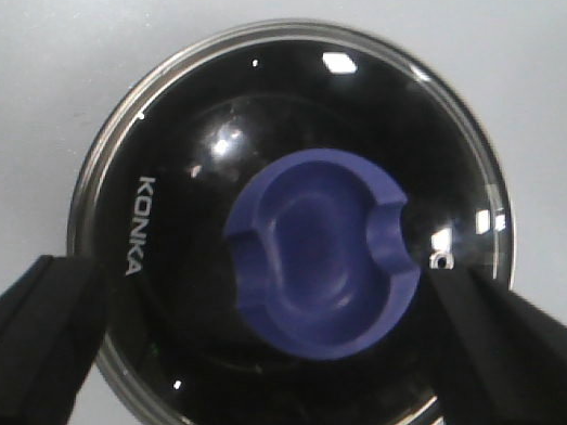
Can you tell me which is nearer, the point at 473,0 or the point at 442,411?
the point at 442,411

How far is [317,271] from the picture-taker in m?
0.164

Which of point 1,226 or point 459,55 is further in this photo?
point 459,55

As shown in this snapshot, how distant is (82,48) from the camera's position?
28.1 cm

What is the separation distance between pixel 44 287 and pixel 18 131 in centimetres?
21.5

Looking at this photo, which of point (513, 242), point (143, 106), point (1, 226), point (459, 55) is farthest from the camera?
point (459, 55)

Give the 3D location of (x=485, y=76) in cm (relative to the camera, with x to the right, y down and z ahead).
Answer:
(11.7, -7.9, 31.0)

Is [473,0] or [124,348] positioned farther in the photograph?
[473,0]

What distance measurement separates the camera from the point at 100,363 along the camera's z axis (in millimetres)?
198

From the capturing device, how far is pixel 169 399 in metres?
0.202

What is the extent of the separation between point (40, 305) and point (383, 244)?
0.335ft

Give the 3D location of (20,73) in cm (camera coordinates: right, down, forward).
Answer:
(-14.1, -7.4, 27.7)

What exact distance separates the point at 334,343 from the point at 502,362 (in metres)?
0.080

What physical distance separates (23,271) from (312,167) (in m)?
0.195

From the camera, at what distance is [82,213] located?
0.196 meters

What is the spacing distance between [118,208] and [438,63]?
205mm

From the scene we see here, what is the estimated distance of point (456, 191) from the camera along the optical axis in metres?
0.212

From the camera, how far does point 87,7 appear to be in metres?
0.280

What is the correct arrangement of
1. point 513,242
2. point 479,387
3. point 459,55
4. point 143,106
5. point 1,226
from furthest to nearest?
point 459,55
point 1,226
point 513,242
point 143,106
point 479,387

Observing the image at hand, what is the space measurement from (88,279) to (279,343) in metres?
0.073

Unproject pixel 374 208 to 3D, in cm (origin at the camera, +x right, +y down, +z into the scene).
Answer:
(2.7, -0.1, 16.1)

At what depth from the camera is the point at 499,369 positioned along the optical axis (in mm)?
84

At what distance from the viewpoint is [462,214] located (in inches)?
8.38
